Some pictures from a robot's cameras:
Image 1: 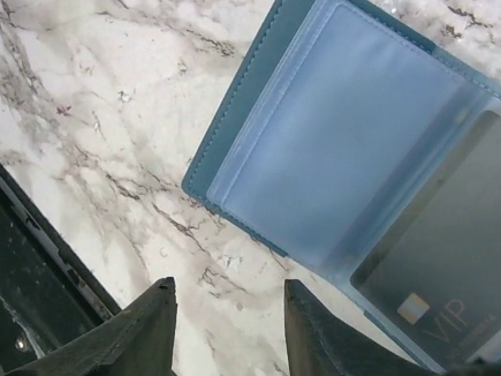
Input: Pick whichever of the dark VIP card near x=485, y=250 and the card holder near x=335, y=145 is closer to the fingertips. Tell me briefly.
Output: The card holder is the closer one.
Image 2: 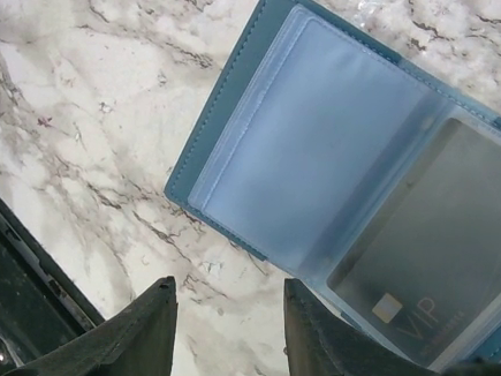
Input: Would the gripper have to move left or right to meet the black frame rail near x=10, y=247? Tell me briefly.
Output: I'm going with left.
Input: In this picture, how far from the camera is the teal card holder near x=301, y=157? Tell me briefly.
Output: It's roughly 18.7 centimetres from the lens.
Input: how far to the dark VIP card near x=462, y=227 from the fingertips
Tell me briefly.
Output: About 9.1 centimetres from the dark VIP card near x=462, y=227.
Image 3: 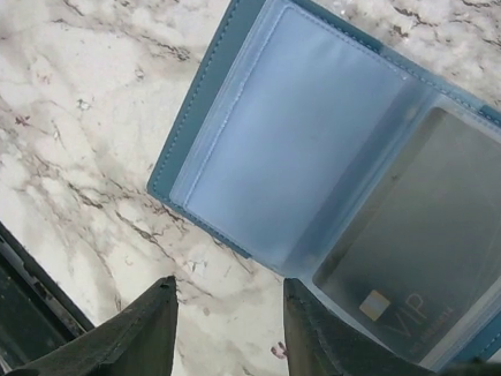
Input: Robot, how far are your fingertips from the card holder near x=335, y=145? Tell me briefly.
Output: 6.9 centimetres in a straight line.
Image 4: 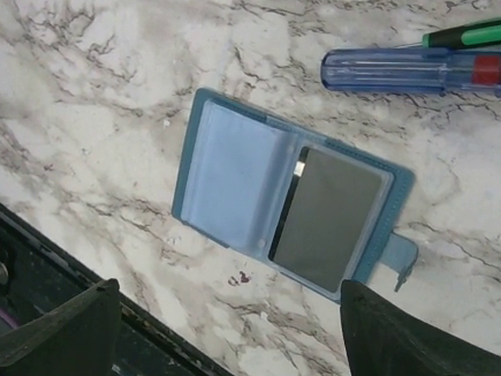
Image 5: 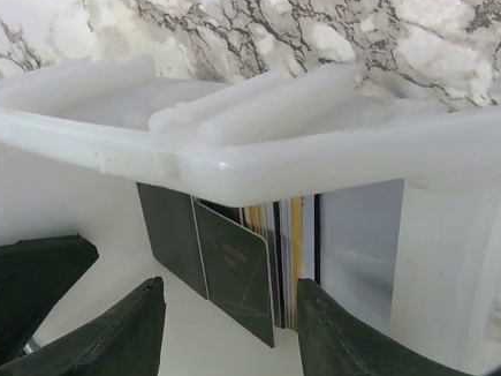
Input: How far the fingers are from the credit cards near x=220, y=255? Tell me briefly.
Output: Approximately 4.6 centimetres.
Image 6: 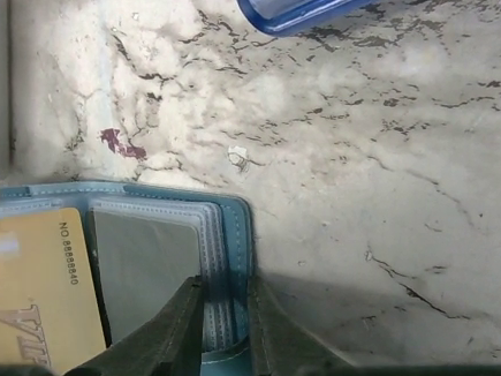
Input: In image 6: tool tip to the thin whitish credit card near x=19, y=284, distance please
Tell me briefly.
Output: About 8.3 centimetres from the thin whitish credit card near x=19, y=284.
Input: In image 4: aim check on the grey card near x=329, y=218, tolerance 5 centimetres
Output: nope
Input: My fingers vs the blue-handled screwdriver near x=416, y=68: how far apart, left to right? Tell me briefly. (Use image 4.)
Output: That's 9.4 centimetres right.
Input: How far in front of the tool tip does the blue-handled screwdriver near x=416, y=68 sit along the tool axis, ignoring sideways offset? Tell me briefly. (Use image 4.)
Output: 13.2 centimetres more.
